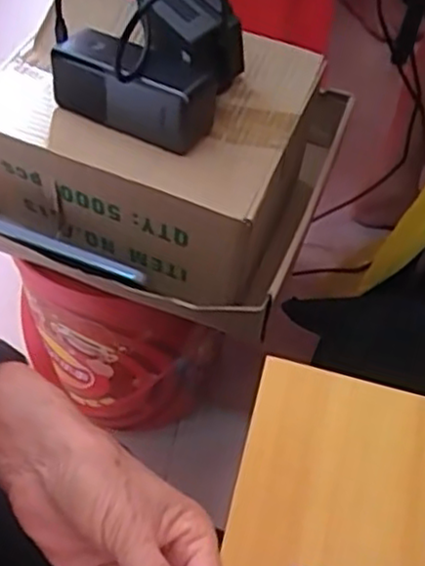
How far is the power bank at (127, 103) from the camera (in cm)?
56.0
